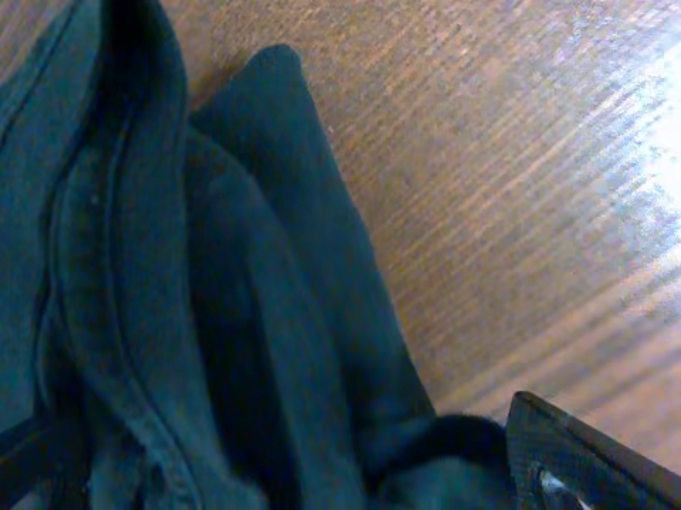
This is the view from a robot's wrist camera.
**Question:** How far do you reckon the spot at pixel 667,72 is from the spot at pixel 473,111 in inches?
**Answer:** around 1.7in

**Question:** Would you say the spot at pixel 67,489 or the spot at pixel 473,111 is farther from the camera?
**Answer:** the spot at pixel 473,111

**Question:** What distance separates the spot at pixel 317,150 from the camera in inches?
**Answer:** around 4.7in

**Question:** Camera-to-spot at pixel 667,72 range in inches?
**Answer:** around 4.5in

